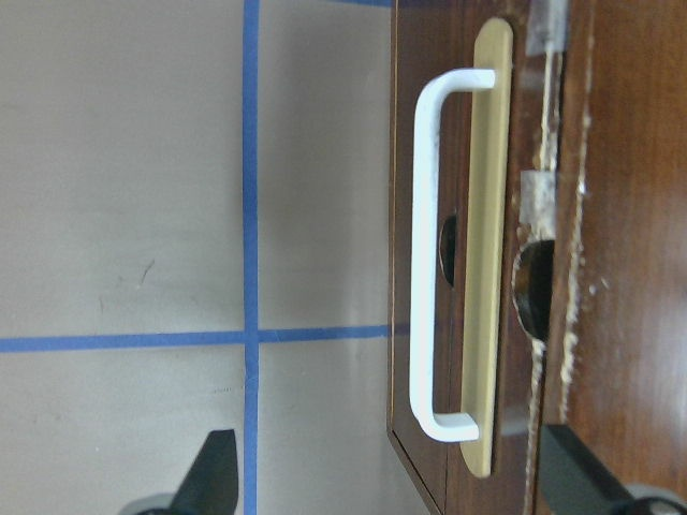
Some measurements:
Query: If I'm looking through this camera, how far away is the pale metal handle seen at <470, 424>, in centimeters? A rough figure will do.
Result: roughly 23 cm
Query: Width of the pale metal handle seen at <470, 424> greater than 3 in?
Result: no
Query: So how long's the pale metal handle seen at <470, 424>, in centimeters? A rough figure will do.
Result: roughly 17 cm
